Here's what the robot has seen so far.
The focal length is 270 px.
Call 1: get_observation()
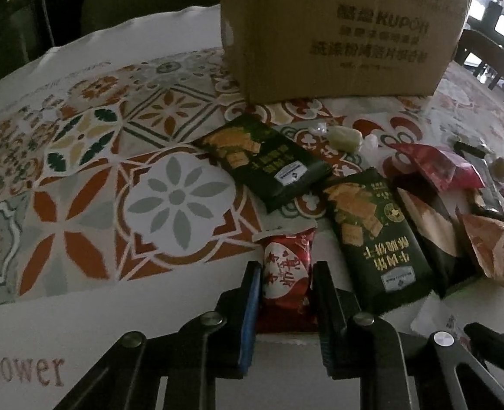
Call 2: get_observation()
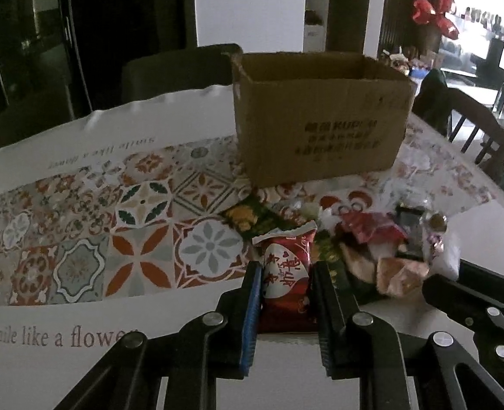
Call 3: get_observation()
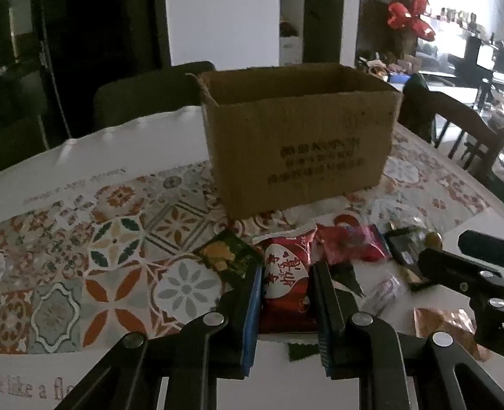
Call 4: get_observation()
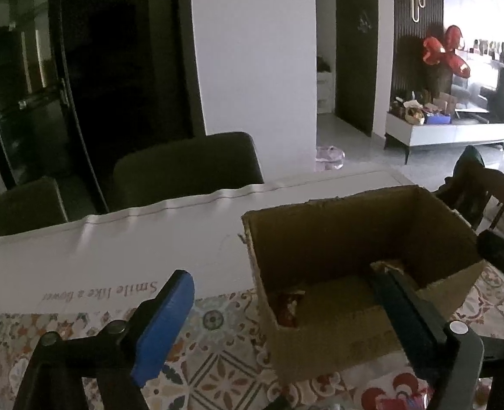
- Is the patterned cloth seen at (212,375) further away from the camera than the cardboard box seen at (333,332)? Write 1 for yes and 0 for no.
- 1
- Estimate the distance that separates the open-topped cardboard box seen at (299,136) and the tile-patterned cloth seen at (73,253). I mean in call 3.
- 337mm.
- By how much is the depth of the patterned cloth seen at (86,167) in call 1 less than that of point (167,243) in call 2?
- 125mm.
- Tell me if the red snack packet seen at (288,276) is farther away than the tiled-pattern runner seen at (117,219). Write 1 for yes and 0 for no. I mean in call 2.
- 0
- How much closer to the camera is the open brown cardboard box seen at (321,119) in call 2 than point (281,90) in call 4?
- 965mm.
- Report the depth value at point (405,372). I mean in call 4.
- 239mm.
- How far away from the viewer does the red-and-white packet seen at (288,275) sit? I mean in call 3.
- 114mm.
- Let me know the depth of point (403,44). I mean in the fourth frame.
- 1845mm.
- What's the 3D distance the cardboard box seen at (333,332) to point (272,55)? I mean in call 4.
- 1276mm.
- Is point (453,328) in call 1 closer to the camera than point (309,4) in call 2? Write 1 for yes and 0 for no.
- 1
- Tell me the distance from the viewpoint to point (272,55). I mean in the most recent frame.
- 1153mm.
